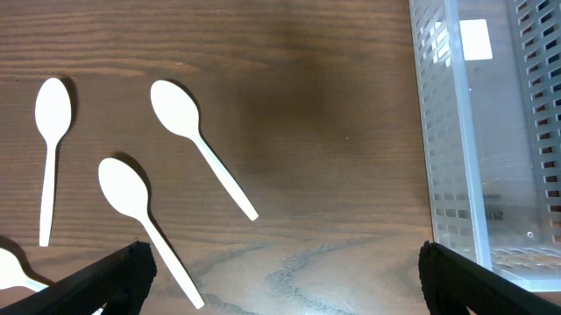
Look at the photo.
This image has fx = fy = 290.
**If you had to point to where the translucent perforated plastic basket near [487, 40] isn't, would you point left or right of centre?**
left

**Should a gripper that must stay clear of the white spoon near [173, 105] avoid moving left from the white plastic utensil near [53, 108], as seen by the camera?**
no

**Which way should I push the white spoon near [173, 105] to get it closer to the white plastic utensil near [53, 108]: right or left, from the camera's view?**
left

